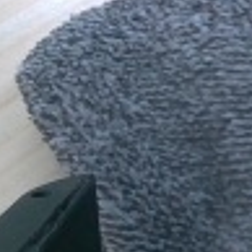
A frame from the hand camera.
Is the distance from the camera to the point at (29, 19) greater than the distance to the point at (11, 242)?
Yes

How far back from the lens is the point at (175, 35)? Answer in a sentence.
In camera coordinates, the point at (175, 35) has a depth of 142 mm.

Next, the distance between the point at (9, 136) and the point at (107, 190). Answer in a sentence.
A straight line from the point at (9, 136) to the point at (107, 190) would be 68 mm long.

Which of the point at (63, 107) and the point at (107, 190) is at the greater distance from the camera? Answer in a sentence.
Of the point at (63, 107) and the point at (107, 190), the more remote from the camera is the point at (63, 107).

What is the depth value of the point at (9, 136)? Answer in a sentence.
From the lens, the point at (9, 136) is about 185 mm away.

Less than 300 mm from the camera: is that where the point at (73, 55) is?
Yes

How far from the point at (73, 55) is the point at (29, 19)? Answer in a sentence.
The point at (29, 19) and the point at (73, 55) are 61 mm apart.

